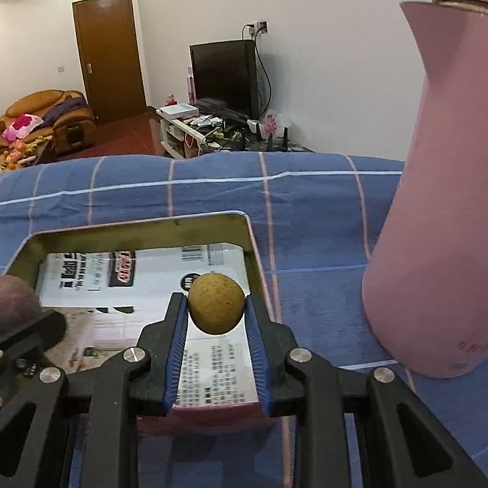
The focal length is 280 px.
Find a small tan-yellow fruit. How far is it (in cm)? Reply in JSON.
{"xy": [216, 303], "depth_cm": 11.1}
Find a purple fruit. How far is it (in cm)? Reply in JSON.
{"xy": [2, 306], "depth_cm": 10.1}
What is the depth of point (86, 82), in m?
3.465
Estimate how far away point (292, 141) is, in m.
1.381
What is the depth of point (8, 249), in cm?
27.4
